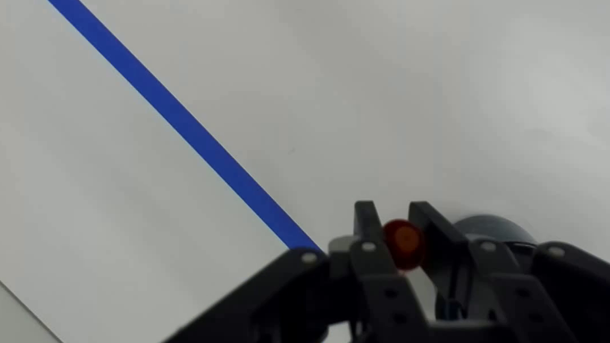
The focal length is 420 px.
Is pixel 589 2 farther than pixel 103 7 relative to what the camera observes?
No

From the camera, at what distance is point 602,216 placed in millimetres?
346

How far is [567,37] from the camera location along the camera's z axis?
33.2 cm

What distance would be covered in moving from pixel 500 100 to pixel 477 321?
0.296 metres

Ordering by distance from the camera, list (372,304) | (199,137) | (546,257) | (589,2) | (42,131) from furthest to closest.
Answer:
(42,131), (199,137), (589,2), (546,257), (372,304)

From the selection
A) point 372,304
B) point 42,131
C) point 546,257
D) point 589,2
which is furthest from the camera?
point 42,131

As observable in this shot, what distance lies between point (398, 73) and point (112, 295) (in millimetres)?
387

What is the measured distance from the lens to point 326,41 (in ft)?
1.227

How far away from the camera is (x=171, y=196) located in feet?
1.418

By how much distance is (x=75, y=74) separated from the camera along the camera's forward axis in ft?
1.426

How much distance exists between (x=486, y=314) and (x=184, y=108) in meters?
0.369

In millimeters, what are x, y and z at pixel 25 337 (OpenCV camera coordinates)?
(-334, 199, 505)

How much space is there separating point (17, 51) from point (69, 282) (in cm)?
25.4

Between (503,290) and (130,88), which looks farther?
(130,88)

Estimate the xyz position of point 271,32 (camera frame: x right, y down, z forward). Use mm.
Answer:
(-30, -127, 383)

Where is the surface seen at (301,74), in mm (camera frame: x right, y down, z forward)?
(-3, -89, 383)

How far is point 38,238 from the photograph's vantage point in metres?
0.478

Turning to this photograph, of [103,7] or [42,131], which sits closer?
[103,7]

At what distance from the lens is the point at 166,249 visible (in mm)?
444

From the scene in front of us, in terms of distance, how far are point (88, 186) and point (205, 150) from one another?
0.143 metres

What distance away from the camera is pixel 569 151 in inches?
13.54

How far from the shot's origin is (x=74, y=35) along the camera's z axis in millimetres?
428

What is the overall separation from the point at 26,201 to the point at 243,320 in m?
0.481
